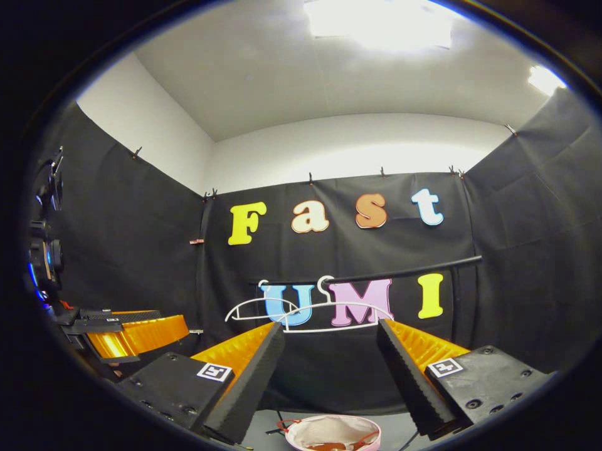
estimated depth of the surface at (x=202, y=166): 223 cm
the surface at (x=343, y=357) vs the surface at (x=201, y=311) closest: the surface at (x=343, y=357)
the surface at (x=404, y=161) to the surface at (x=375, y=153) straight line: 30 cm
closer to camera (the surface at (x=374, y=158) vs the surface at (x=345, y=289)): the surface at (x=345, y=289)
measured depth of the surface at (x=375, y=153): 176 cm
